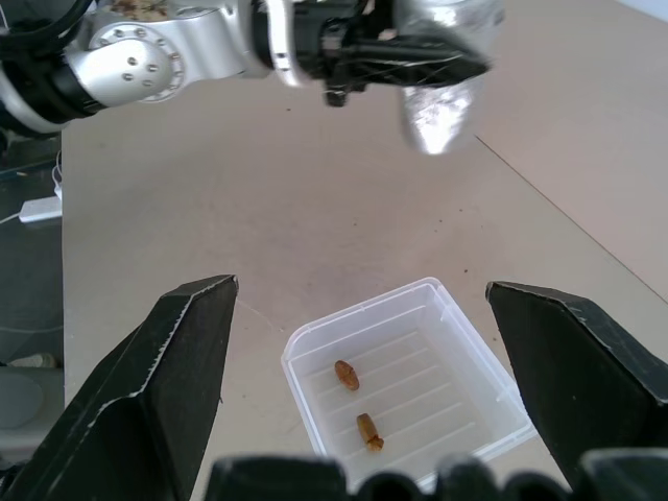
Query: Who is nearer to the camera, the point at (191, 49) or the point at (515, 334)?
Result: the point at (515, 334)
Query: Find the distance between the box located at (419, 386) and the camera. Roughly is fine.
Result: about 0.27 metres
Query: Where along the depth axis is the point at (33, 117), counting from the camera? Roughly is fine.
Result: about 0.26 metres
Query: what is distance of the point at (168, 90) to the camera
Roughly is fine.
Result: about 0.26 metres
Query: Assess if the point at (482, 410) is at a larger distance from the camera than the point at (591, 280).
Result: no
